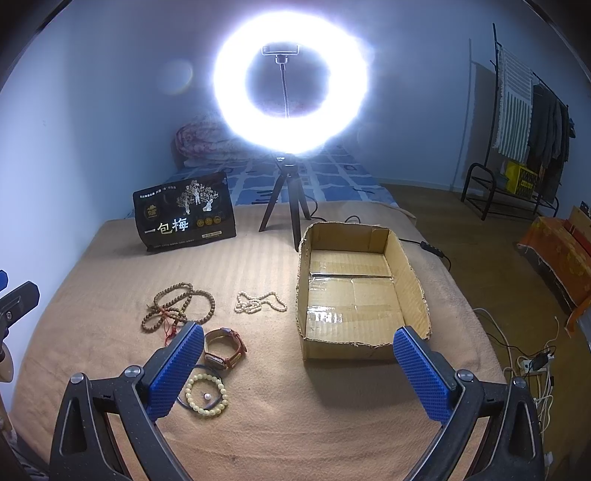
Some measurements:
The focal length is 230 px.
What is the distance between the camera and the tan ribbed blanket near <258, 427>?
[1] 11.3 in
[2] 5.3 in
[3] 16.5 in
[4] 7.7 in
4
I'd like to know the distance between pixel <223, 418> and pixel <447, 342>.
[1] 13.4 in
[2] 6.2 in
1
What's the depth of pixel <447, 342> in this frame?
[1] 2.8 in
[2] 5.5 in
[3] 1.4 in
[4] 10.7 in
4
farther from camera: pixel <223, 418> or pixel <238, 119>?
[1] pixel <223, 418>
[2] pixel <238, 119>
2
what's the real distance pixel <363, 234> to the tan ribbed blanket near <258, 427>
[1] 15.0 in
[2] 8.1 in
[3] 51.5 in
[4] 27.8 in
1
How far do you reckon pixel <238, 119> is from pixel <484, 177>?
[1] 176.1 in
[2] 84.5 in
2
